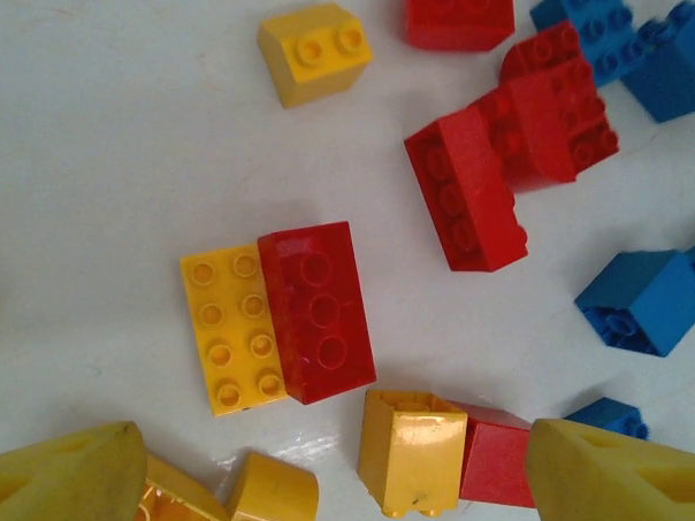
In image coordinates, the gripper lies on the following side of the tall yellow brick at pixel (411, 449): left.
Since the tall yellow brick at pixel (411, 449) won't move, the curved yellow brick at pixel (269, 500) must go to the right in the image to meet it.
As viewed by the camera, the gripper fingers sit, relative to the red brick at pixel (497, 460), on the left.
